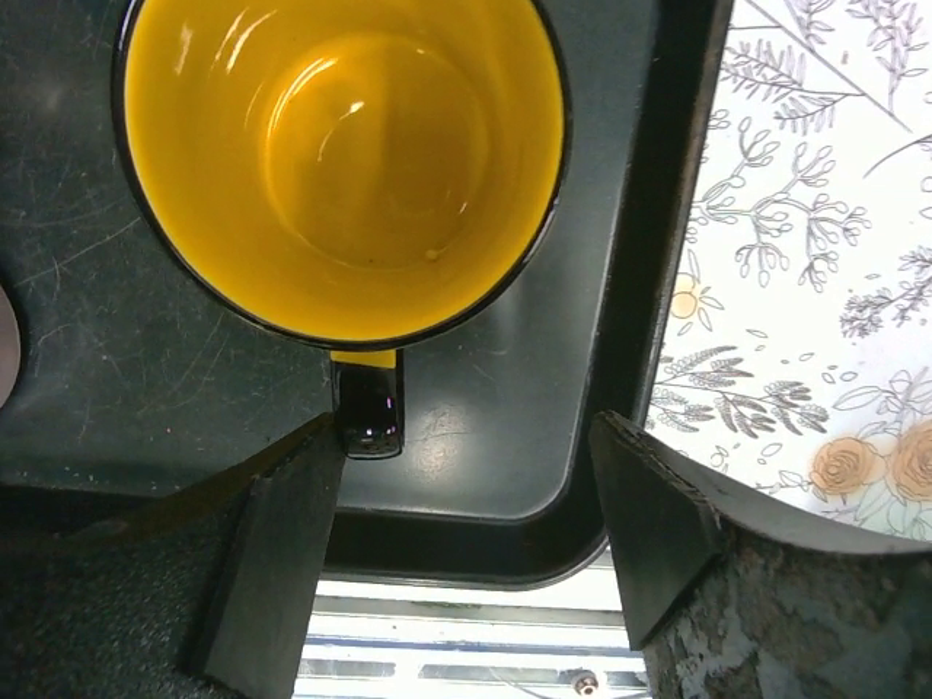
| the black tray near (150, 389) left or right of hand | Left |
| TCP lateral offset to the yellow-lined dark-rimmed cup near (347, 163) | 36 mm to the left |
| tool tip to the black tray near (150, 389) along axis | 40 mm |
